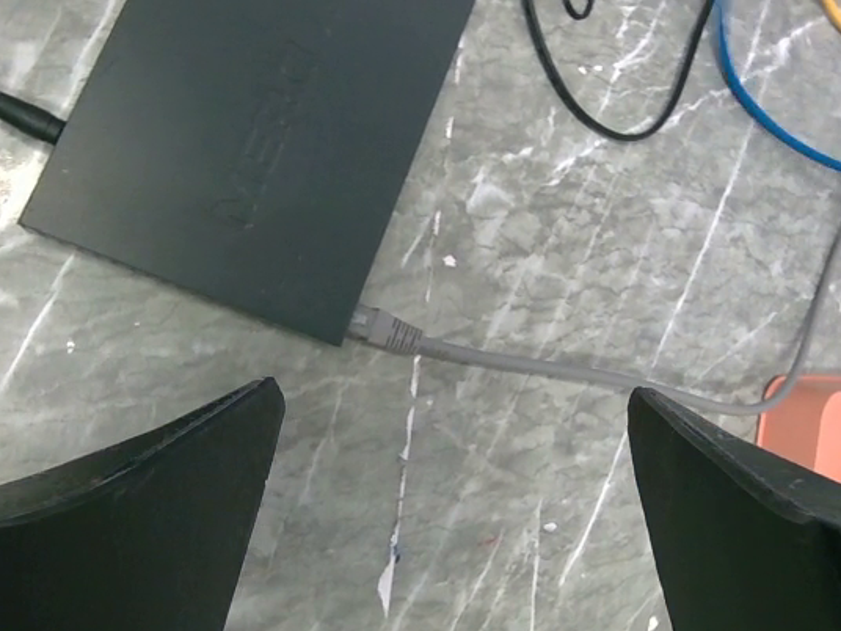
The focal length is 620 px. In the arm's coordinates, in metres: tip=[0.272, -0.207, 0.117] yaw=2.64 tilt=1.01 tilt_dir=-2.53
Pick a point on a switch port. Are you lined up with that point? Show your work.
Switch port: pixel (345, 310)
Going straight down, the gripper lands at: (305, 368)
Gap right in the picture ≈ 0.005 m
Gap up in the picture ≈ 0.022 m
Picture right, in the arm's axes = (cos(yaw), sin(yaw)) = (cos(2.64), sin(2.64)) = (-0.877, 0.481)
Picture up, in the arm's axes = (-sin(yaw), cos(yaw)) = (-0.481, -0.877)
Move = gap right × picture right + gap up × picture up = 0.005 × (-0.877, 0.481) + 0.022 × (-0.481, -0.877) = (-0.015, -0.017) m
New position = tip + move = (0.272, -0.207) + (-0.015, -0.017) = (0.257, -0.224) m
Length of the move = √((-0.015)² + (-0.017)²) = 0.023 m
Lined up (within 0.02 m)? 0.023 ≥ 0.02, so no
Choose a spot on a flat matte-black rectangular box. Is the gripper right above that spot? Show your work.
Flat matte-black rectangular box: pixel (256, 121)
Going straight down, the gripper lands at: (305, 368)
Gap right in the picture ≈ -0.027 m
Gap up in the picture ≈ 0.082 m
Picture right, in the arm's axes = (cos(yaw), sin(yaw)) = (cos(2.64), sin(2.64)) = (-0.877, 0.481)
Picture up, in the arm's axes = (-sin(yaw), cos(yaw)) = (-0.481, -0.877)
Move = gap right × picture right + gap up × picture up = -0.027 × (-0.877, 0.481) + 0.082 × (-0.481, -0.877) = (-0.016, -0.085) m
New position = tip + move = (0.272, -0.207) + (-0.016, -0.085) = (0.256, -0.292) m
Length of the move = √((-0.016)² + (-0.085)²) = 0.086 m
Lined up (within 0.02 m)? 0.086 ≥ 0.02, so no
